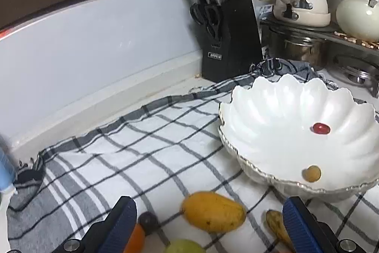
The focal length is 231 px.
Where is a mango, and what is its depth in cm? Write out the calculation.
Position in the image: (213, 211)
Edges: (183, 199), (241, 225)
Span in pixels = √((241 − 183)² + (225 − 199)²) = 64 px
True span ≈ 7.4 cm
Depth = focal length × true span / span in pixels = 231 × 7.4 / 64 = 26.7 cm
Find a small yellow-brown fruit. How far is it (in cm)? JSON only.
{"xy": [312, 173], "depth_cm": 30.6}
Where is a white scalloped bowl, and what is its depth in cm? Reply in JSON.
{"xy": [272, 123], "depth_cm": 41.3}
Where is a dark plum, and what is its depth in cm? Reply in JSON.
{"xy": [148, 222], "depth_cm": 25.7}
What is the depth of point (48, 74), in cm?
35.3
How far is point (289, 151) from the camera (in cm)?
35.9
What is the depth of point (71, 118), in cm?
41.4
